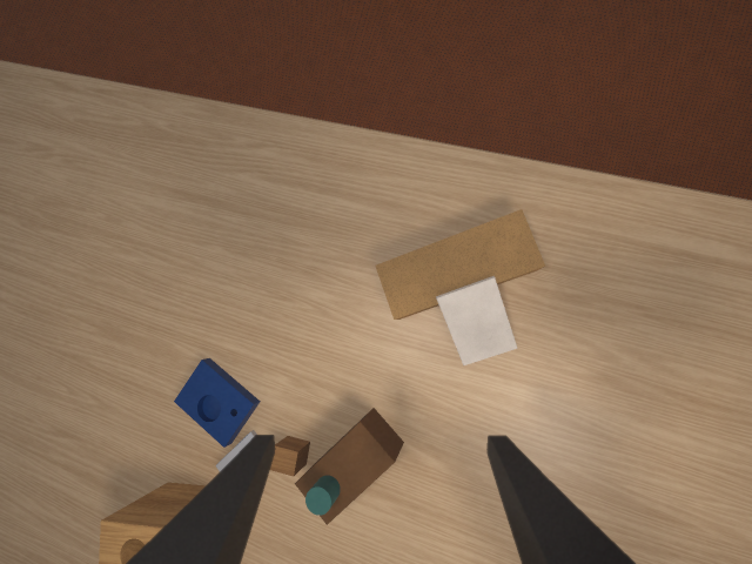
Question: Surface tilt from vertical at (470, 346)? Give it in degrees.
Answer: approx. 58 deg

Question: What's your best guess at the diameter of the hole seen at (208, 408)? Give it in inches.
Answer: approx. 1.0 inches

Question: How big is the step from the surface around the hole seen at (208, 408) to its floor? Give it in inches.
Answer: approx. 0.3 inches

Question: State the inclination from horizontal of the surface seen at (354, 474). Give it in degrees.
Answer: approx. 0 deg

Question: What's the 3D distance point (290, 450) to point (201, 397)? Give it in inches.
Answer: approx. 4.4 inches

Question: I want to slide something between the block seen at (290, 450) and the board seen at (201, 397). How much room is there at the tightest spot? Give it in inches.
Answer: approx. 1.7 inches

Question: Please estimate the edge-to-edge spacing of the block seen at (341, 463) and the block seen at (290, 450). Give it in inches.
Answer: approx. 0.4 inches

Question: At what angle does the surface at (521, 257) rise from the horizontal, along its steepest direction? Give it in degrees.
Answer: approx. 0 deg

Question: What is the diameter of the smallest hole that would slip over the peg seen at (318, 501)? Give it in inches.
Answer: approx. 0.8 inches

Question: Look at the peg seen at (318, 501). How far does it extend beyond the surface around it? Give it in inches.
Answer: approx. 0.9 inches

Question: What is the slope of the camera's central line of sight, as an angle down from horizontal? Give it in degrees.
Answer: approx. 77 deg

